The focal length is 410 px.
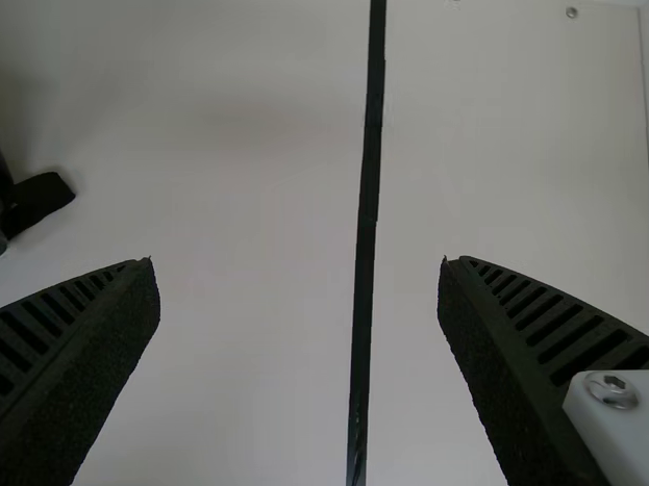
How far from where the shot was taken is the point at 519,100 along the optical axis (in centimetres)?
44.1

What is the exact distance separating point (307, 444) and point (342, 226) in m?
0.200

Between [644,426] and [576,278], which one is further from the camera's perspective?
[576,278]

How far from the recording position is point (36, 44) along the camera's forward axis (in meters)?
0.400

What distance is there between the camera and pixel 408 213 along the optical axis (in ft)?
1.330

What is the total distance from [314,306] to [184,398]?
0.451 feet

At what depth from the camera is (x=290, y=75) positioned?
1.375 feet

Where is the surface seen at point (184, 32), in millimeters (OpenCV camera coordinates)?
(-143, -215, 416)

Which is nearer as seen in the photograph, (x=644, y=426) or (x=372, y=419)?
(x=644, y=426)

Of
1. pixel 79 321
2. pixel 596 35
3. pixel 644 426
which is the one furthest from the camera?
pixel 596 35

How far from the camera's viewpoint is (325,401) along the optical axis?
0.366 m

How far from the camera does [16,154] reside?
0.378 metres

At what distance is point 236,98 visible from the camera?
0.409m

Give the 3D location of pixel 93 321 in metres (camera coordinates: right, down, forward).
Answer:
(-0.049, 0.016, 0.086)

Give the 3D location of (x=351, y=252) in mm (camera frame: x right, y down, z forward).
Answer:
(26, 9, 393)

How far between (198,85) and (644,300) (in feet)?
1.659

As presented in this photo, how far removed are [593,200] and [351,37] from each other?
310mm

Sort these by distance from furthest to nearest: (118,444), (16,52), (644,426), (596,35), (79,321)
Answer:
(596,35) > (16,52) > (118,444) > (79,321) > (644,426)

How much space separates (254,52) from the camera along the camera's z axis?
42.0cm

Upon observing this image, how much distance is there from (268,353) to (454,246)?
0.207 metres

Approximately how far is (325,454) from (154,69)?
1.315ft

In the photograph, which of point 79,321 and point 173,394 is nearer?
point 79,321

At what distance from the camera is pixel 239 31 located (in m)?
0.422
